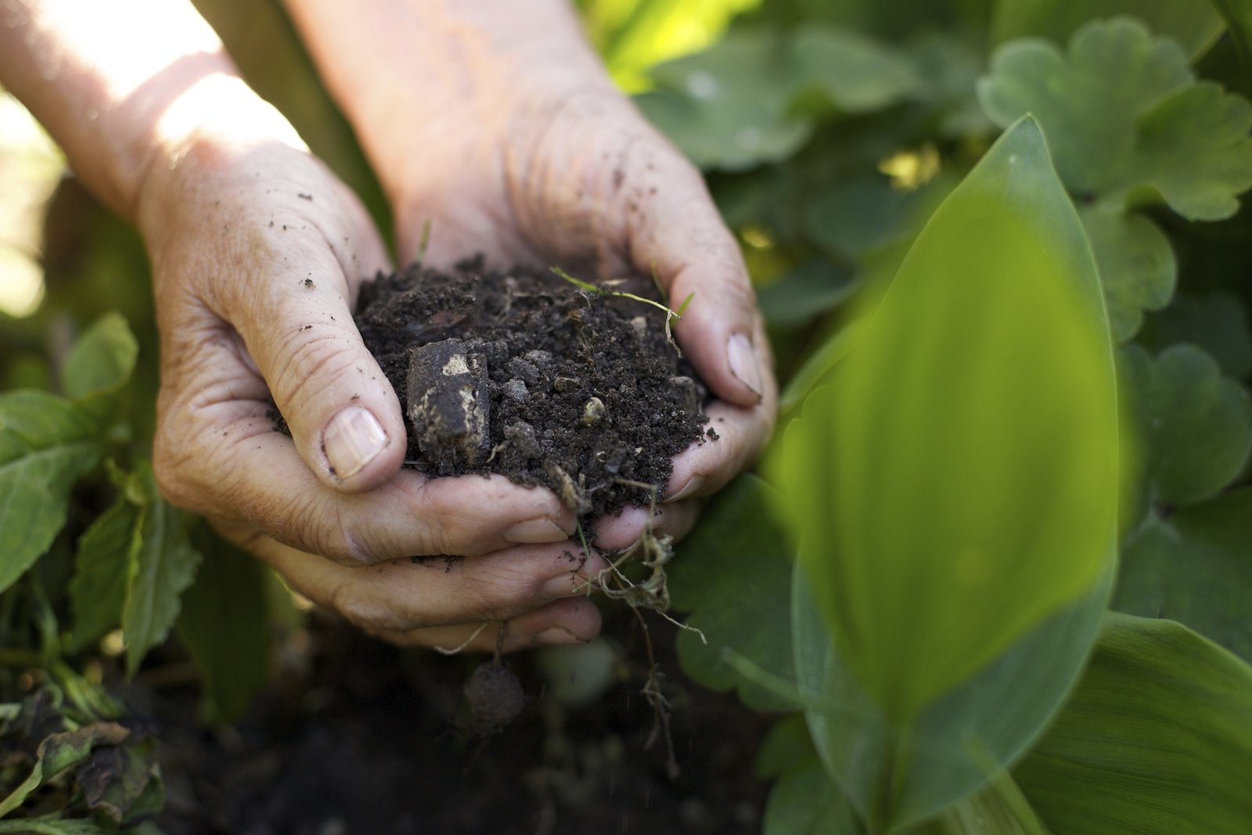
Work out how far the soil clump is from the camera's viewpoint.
Around 30.5 centimeters.
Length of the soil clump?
Around 9.8 centimeters.
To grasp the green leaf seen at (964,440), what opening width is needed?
Around 6.2 centimeters.
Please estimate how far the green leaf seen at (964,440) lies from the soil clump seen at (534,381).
Around 12.1 centimeters.
